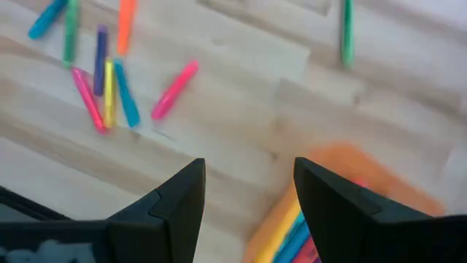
The straight-line distance between the gripper tips and the orange bin seen at <341, 158> is 21 cm.
